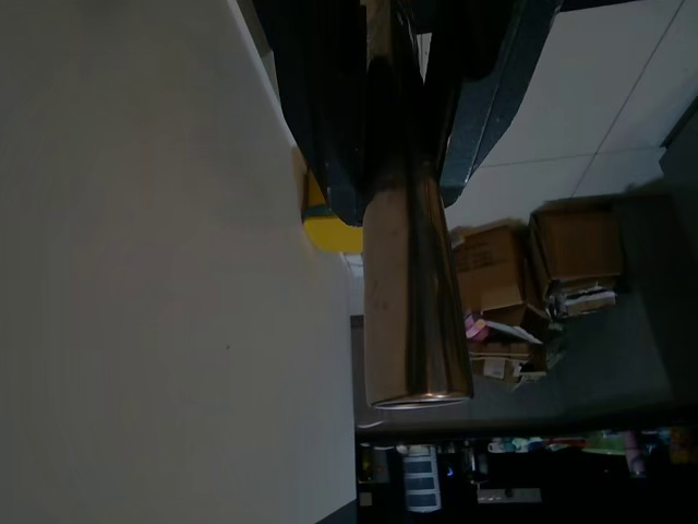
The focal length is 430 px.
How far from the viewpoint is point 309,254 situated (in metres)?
1.040

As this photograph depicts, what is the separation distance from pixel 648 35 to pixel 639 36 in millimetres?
16

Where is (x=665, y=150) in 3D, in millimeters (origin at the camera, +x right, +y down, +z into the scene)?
(823, -318, 1123)

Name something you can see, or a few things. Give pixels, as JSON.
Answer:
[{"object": "metal tube", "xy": [409, 274]}]

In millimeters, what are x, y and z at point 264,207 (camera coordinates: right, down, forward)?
(-158, -115, 789)

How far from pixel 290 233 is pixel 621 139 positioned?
0.871 metres

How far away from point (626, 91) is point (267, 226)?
843 millimetres

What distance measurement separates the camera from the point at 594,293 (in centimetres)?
129.7

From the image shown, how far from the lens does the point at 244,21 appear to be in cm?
72.2

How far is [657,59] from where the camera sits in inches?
34.93

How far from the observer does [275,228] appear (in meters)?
0.826

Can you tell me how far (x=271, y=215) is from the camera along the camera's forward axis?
2.671ft

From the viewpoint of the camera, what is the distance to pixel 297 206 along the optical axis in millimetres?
978

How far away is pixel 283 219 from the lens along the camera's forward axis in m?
0.869
